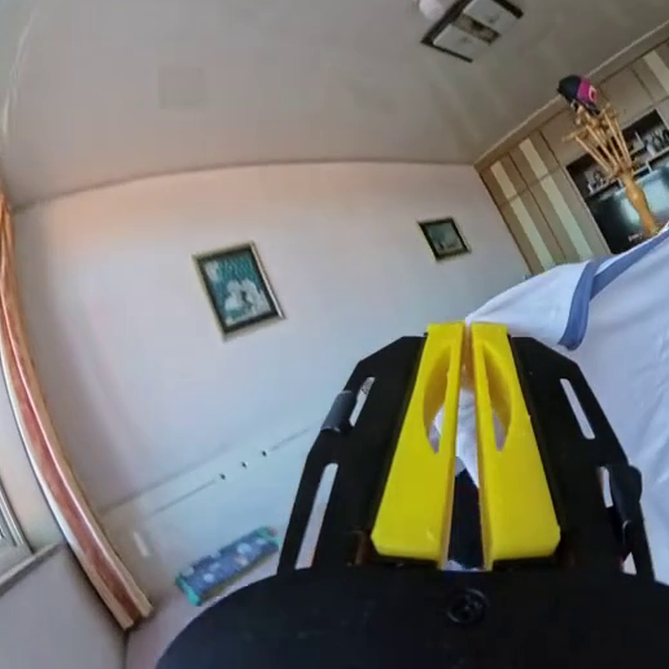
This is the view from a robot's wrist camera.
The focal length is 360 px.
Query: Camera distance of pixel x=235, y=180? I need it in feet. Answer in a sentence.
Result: It's about 9.5 feet away.
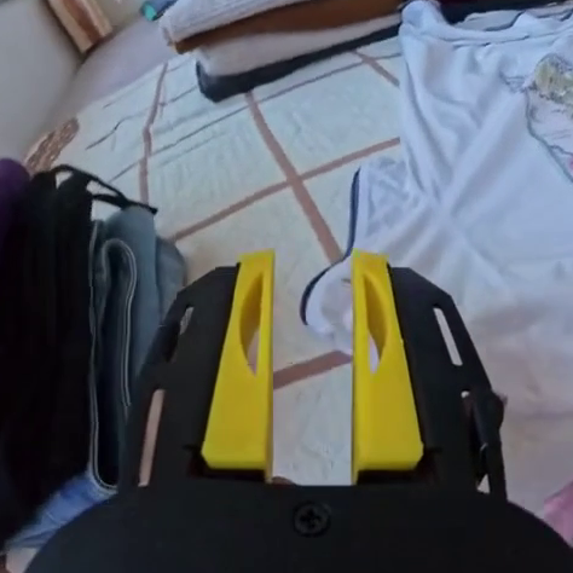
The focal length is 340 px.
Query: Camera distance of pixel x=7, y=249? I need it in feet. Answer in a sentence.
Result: It's about 0.6 feet away.
